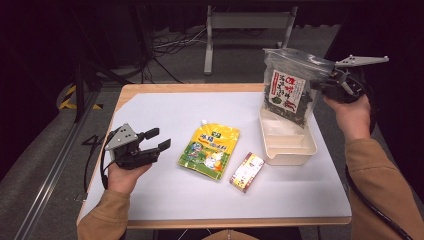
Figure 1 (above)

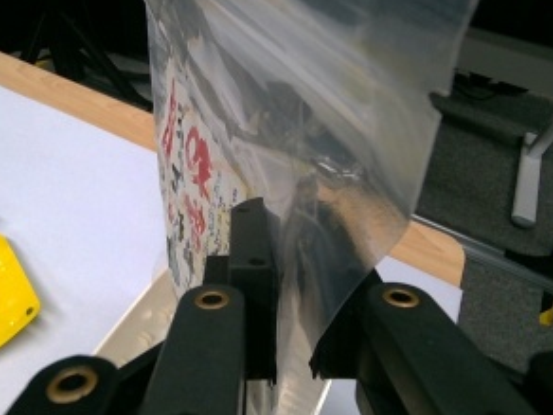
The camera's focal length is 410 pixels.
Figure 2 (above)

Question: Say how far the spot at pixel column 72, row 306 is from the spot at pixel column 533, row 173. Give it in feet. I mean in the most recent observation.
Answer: 5.3 ft.

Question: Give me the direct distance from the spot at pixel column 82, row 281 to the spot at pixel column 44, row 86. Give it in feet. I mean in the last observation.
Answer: 1.1 ft.

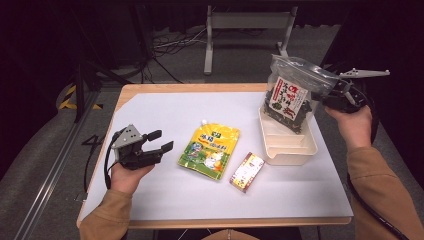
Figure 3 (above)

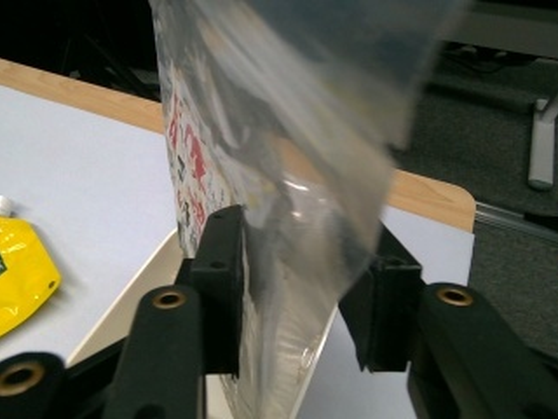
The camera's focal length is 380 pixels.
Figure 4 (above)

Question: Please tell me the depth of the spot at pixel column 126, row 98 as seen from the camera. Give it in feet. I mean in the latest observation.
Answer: 1.8 ft.

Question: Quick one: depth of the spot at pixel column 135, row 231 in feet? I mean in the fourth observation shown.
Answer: 1.2 ft.

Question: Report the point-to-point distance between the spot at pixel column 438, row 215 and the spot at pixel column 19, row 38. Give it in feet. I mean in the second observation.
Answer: 5.2 ft.

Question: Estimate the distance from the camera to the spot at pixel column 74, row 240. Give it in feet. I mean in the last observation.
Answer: 1.2 ft.

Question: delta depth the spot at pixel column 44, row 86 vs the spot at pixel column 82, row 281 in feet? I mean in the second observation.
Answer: 0.7 ft.

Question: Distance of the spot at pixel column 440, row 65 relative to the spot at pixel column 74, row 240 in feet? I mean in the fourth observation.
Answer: 6.2 ft.

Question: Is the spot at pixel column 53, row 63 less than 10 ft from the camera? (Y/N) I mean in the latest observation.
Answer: Y.

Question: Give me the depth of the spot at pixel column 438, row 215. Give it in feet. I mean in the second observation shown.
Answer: 4.6 ft.

